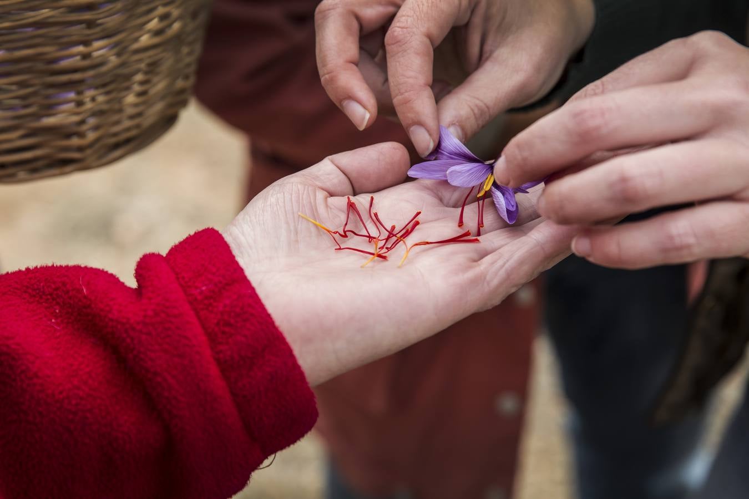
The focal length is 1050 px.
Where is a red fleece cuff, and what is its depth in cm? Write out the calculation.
Location: (245, 344)
Endpoints: (191, 235), (294, 440)
Span in the image = sqrt((294 - 191)**2 + (440 - 235)**2) = 229 px
Actual span ~ 8.8 cm
Distance = focal length * actual span / span in the image = 1050 * 8.8 / 229 = 40.3 cm
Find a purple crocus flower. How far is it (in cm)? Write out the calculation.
Location: (470, 174)
Endpoints: (432, 153), (516, 201)
Span in the image = sqrt((516 - 432)**2 + (201 - 153)**2) = 97 px
Actual span ~ 4.2 cm
Distance = focal length * actual span / span in the image = 1050 * 4.2 / 97 = 45.5 cm
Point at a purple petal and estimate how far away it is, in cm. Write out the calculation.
Location: (433, 169)
Endpoints: (408, 173), (462, 162)
Span in the image = sqrt((462 - 408)**2 + (173 - 162)**2) = 55 px
Actual span ~ 2.4 cm
Distance = focal length * actual span / span in the image = 1050 * 2.4 / 55 = 45.8 cm
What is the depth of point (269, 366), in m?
0.40
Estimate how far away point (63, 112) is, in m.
0.45
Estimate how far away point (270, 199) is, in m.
0.45
